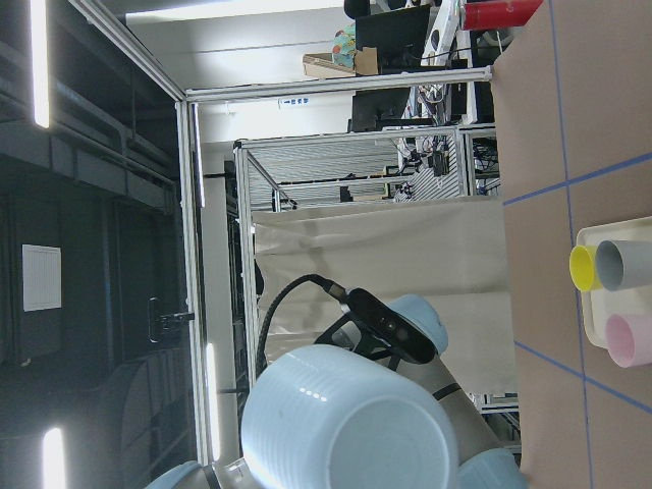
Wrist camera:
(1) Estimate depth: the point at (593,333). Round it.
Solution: roughly 89 cm
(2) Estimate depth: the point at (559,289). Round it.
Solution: roughly 104 cm
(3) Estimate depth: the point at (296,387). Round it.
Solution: roughly 26 cm
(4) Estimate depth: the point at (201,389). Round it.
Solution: roughly 138 cm
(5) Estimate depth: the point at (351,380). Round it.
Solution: roughly 24 cm
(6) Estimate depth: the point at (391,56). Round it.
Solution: roughly 219 cm
